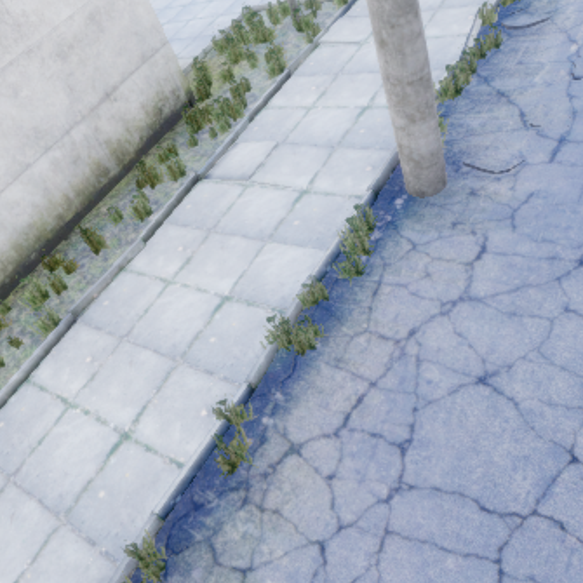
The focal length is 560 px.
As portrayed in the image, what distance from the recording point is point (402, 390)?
5.28 m

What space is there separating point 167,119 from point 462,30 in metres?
5.32

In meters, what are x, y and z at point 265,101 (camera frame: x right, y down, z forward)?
(-0.51, -3.39, 9.80)

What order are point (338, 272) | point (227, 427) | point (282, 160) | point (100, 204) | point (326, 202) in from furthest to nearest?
point (100, 204) → point (282, 160) → point (326, 202) → point (338, 272) → point (227, 427)

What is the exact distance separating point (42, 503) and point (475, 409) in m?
4.35

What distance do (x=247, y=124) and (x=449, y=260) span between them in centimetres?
486

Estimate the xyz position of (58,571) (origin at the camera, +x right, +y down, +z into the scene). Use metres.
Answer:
(-2.18, 2.59, 5.05)

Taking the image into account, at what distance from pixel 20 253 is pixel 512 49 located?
809 centimetres

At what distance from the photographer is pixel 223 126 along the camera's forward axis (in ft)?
31.4

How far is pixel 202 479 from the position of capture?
5.26 m

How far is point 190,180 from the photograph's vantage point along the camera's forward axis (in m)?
8.68

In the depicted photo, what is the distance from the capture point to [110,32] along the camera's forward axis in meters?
8.90

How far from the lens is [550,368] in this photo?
16.5ft

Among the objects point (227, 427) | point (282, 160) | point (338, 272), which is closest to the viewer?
point (227, 427)

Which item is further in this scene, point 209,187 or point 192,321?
point 209,187

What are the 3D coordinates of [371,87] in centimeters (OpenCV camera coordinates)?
(124, -330, 906)

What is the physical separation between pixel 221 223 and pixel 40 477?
3992mm

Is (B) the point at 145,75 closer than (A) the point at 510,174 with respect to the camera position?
No

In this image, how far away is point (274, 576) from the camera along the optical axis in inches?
177

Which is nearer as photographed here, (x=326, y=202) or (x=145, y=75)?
(x=326, y=202)

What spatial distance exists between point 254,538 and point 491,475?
6.49ft

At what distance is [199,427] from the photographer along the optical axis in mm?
5665

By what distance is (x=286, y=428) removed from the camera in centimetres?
536
